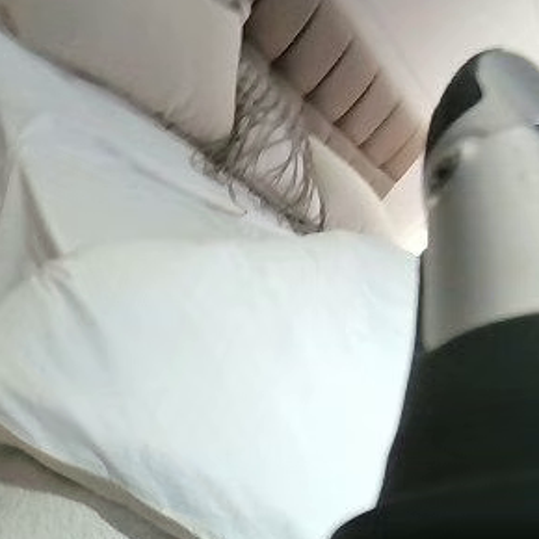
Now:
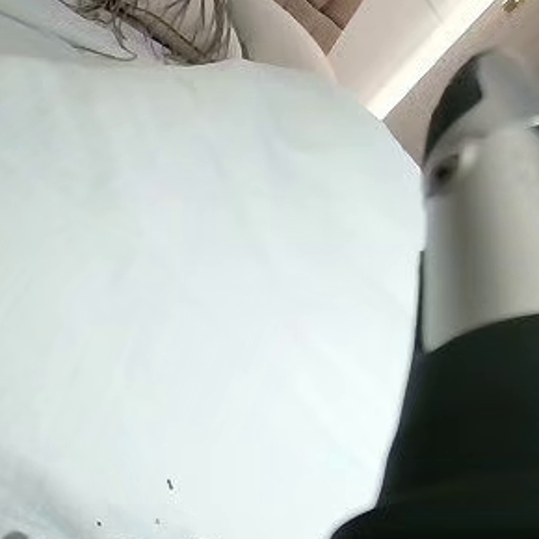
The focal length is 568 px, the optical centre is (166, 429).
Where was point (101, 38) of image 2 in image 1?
[221, 196]
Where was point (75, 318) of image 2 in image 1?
[279, 426]
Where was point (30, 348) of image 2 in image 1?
[258, 443]
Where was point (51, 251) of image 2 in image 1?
[259, 380]
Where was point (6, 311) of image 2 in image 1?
[242, 418]
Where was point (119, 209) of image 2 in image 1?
[291, 351]
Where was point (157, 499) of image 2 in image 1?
out of view
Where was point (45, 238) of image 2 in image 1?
[254, 371]
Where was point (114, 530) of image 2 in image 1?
out of view
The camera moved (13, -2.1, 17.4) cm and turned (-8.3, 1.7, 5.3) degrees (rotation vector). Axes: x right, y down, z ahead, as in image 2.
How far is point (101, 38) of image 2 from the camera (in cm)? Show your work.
Same point in image 1: (221, 196)
Lens distortion: small
With the camera's turn undone = (221, 196) rotated by (8.3, -1.7, -5.3) degrees = (180, 90)
Disparity in x = 180 − 101 = 79 px
Pixels from centre = 180 − 166 = 14 px
Depth = (focal length × move right − pixels from centre × move ahead) ÷ disparity = (568 × 13 − 14 × 17.4) ÷ 79 = (7384 − 243.6) ÷ 79 = 7140.4 ÷ 79 = 90.4 cm
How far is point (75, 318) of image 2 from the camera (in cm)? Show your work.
Same point in image 1: (279, 426)
Lens distortion: small
With the camera's turn undone = (279, 426) rotated by (8.3, -1.7, -5.3) degrees = (258, 334)
Disparity in x = 258 − 75 = 183 px
Pixels from centre = 258 − 166 = 92 px
Depth = (focal length × move right − pixels from centre × move ahead) ÷ disparity = (568 × 13 − 92 × 17.4) ÷ 183 = (7384 − 1600.8) ÷ 183 = 5783.2 ÷ 183 = 31.6 cm
